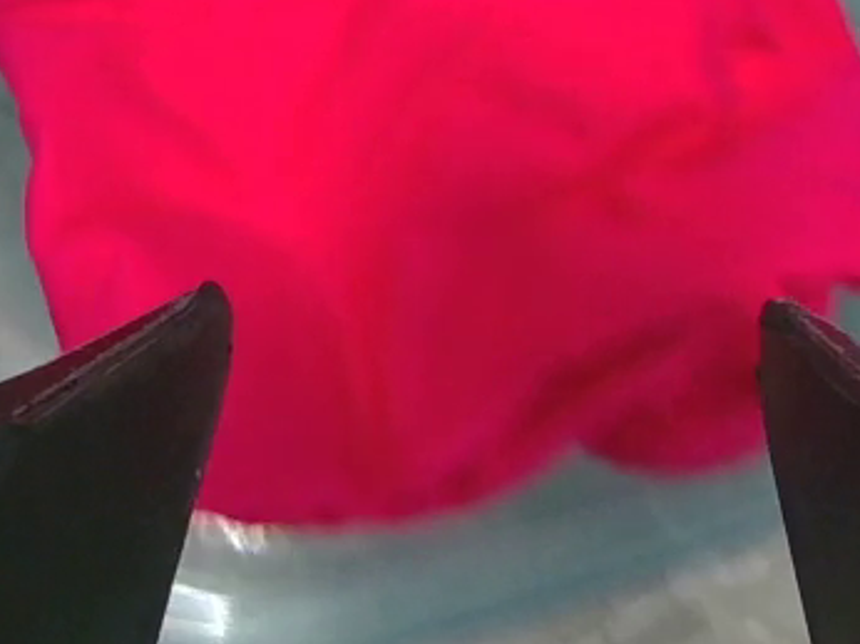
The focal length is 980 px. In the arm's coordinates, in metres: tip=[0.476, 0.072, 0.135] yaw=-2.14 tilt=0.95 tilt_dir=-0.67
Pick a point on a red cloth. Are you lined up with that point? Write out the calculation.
Red cloth: at (413, 21)
Where the gripper would land if lowered vertically: (465, 302)
Offset right in the image ~ -0.012 m
Offset up in the image ~ 0.063 m
Image right, in the arm's axes = (cos(yaw), sin(yaw)) = (cos(-2.14), sin(-2.14)) = (-0.539, -0.842)
Image up, in the arm's axes = (-sin(yaw), cos(yaw)) = (0.842, -0.539)
Move = offset right * image right + offset up * image up = -0.012 * (-0.539, -0.842) + 0.063 * (0.842, -0.539) = (0.060, -0.024) m
New position = tip + move = (0.476, 0.072) + (0.060, -0.024) = (0.536, 0.048) m
Distance to move = sqrt(0.060**2 + (-0.024)**2) = 0.065 m
Lined up (within 0.02 m)? 0.065 >= 0.02, so no
